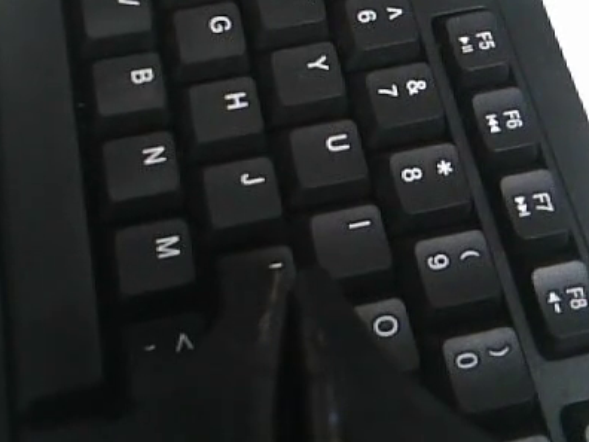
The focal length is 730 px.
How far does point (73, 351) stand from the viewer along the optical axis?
13.7 centimetres

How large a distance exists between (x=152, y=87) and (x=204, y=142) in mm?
17

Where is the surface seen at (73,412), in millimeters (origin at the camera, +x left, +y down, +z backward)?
(40, 34, -135)

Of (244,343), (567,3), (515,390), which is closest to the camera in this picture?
(244,343)

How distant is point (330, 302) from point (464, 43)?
0.08 metres

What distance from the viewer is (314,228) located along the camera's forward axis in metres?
0.14

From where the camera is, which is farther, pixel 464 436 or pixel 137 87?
pixel 137 87

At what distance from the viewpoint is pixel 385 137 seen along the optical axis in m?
0.15

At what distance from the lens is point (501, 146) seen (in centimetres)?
15.0

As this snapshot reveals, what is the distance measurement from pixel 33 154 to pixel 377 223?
2.78 inches

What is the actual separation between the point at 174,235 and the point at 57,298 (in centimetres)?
2.5

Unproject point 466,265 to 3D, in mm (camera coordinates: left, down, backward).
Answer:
(-33, 8, -144)

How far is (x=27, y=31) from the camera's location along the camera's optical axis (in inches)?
6.07

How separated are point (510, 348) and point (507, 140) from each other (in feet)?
0.14

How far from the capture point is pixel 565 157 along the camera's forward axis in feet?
0.50

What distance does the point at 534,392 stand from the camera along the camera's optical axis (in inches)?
5.47

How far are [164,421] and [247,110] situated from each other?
0.09 metres

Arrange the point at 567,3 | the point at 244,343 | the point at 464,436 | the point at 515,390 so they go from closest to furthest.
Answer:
1. the point at 464,436
2. the point at 244,343
3. the point at 515,390
4. the point at 567,3

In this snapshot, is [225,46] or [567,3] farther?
[567,3]

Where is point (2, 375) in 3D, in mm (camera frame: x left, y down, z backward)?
(54, 28, -138)

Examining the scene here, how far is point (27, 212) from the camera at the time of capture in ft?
0.47

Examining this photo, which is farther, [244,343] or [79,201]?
[79,201]

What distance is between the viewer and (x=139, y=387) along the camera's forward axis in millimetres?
135
